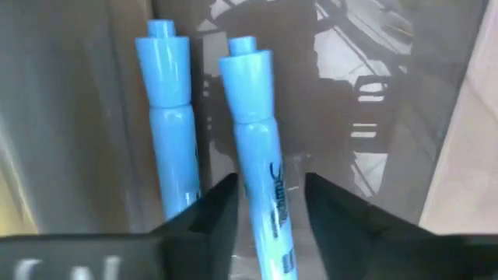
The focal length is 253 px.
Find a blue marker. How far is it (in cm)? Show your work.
Location: (260, 155)
Endpoints: (239, 162), (281, 156)
Apparent size = √((281 - 239)² + (162 - 156)²) = 42 px
True size ≈ 1.5 cm
Distance = focal length × true size / apparent size = 253 × 1.5 / 42 = 9.0 cm
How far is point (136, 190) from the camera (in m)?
0.124
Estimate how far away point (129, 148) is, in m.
0.116
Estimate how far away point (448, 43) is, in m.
0.093
